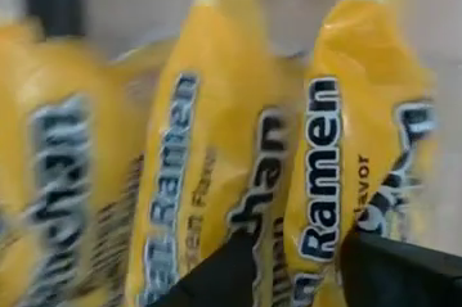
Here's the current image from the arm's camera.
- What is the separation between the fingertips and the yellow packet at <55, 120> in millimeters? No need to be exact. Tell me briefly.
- Approximately 71 millimetres.
